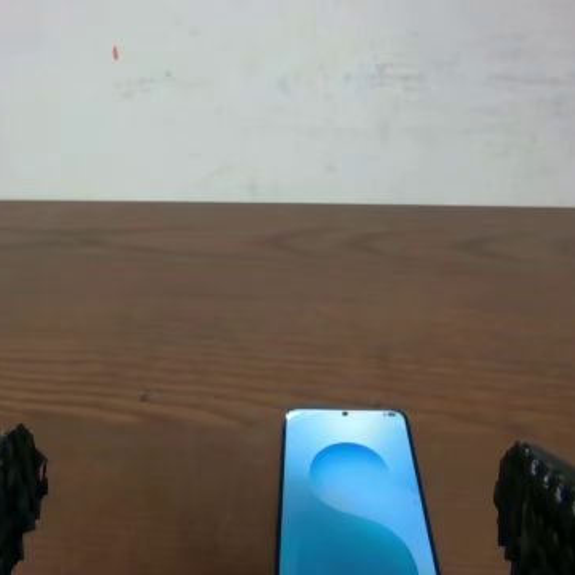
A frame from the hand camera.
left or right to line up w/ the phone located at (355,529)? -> right
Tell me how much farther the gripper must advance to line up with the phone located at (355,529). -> around 10.5 cm
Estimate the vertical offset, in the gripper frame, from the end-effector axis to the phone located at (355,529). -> down by 14.6 cm
